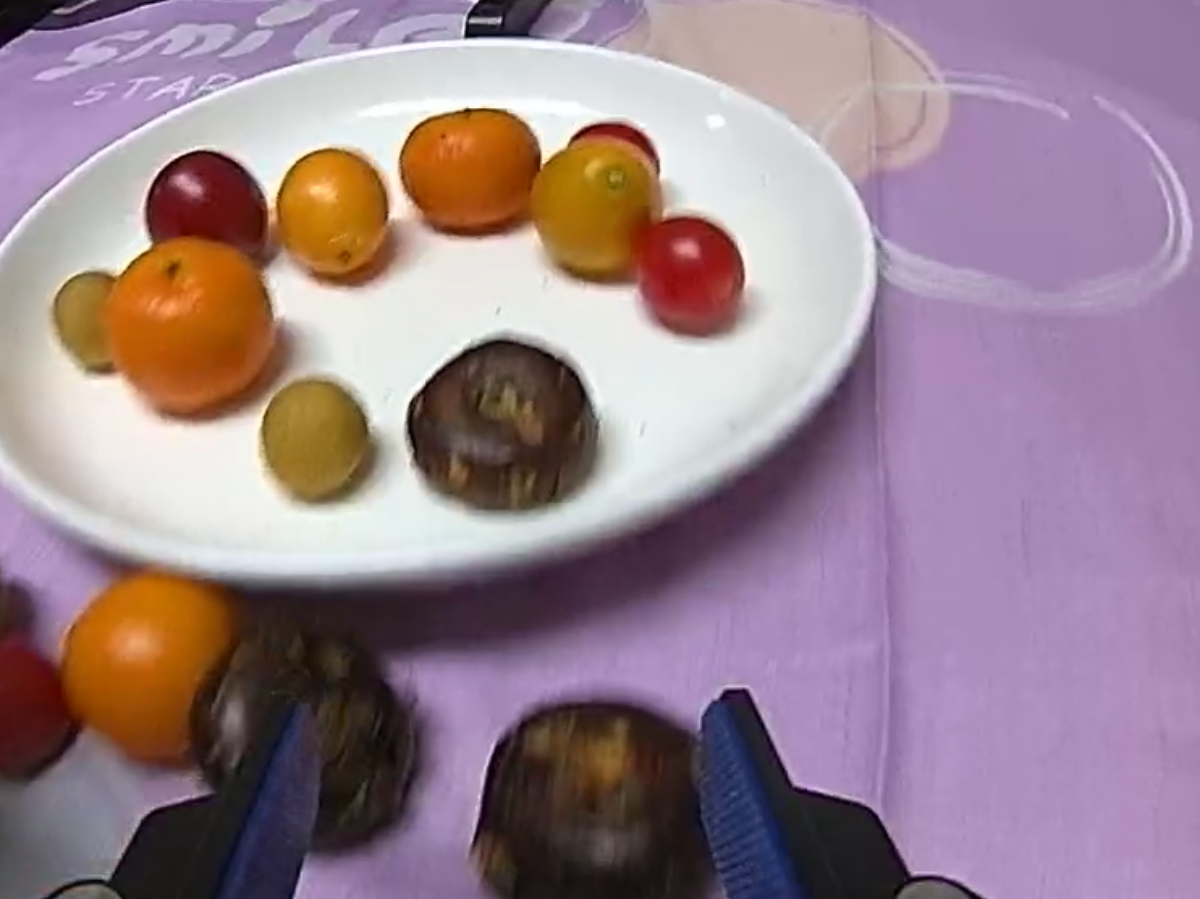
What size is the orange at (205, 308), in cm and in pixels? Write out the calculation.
Actual span ≈ 4.3 cm
Edges: (131, 383), (251, 263)
Span in the image = √((251 - 131)² + (383 - 263)²) = 170 px
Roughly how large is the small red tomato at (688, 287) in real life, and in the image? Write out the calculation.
Actual span ≈ 3.1 cm
Edges: (688, 217), (688, 333)
Span in the image = 333 - 217 = 116 px
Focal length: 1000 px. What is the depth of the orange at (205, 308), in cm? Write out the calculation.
Depth = focal length × actual span / span in the image = 1000 × 4.3 / 170 = 25.3 cm
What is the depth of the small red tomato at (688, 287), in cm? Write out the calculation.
Depth = focal length × actual span / span in the image = 1000 × 3.1 / 116 = 26.7 cm
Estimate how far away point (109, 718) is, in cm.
17.7
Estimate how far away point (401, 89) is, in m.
0.353
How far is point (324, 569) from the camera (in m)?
0.178
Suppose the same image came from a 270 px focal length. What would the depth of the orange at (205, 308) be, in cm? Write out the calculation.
Depth = focal length × actual span / span in the image = 270 × 4.3 / 170 = 6.8 cm
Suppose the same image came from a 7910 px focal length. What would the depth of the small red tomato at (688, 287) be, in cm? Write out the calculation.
Depth = focal length × actual span / span in the image = 7910 × 3.1 / 116 = 211.4 cm
